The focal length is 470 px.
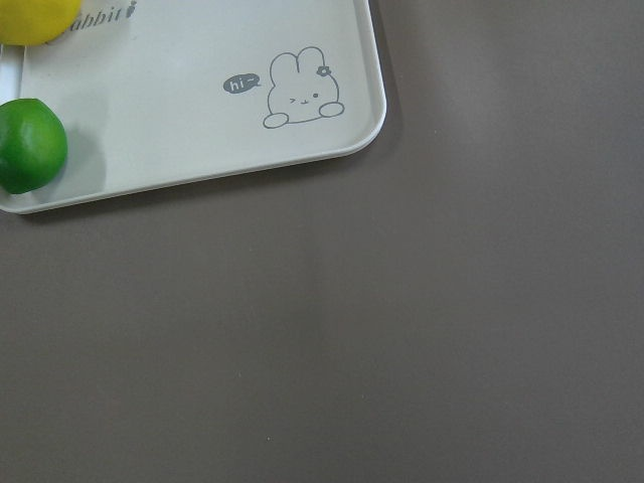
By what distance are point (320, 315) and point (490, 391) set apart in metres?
0.110

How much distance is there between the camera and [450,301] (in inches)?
11.36

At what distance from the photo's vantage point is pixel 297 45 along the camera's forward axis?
35.6 centimetres

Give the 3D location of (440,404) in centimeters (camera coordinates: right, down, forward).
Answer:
(6.9, 9.3, 27.4)

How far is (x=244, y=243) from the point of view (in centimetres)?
32.2

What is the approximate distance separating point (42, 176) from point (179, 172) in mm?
98

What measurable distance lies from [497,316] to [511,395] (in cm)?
4.6

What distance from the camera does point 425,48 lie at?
0.339 m

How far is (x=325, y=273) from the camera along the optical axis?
0.307 m

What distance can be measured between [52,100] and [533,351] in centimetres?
40.4

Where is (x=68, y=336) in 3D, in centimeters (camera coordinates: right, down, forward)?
(-17.6, 6.4, 32.5)

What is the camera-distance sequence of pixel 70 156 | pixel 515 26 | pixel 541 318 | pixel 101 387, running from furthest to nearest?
pixel 70 156 > pixel 515 26 > pixel 101 387 > pixel 541 318

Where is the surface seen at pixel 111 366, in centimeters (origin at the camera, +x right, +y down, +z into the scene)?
(-14.2, 8.2, 31.4)

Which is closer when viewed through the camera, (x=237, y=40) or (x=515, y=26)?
(x=515, y=26)

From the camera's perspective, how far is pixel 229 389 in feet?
0.973

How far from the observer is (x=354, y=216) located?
0.314m

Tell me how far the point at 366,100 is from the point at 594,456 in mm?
260

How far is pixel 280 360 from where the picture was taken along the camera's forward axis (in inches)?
11.67

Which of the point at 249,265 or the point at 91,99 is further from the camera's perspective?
the point at 91,99

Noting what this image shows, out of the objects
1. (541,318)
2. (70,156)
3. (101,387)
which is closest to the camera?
(541,318)

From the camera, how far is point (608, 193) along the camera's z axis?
0.950 ft

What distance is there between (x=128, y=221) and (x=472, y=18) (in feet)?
0.954

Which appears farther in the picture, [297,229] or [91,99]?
[91,99]
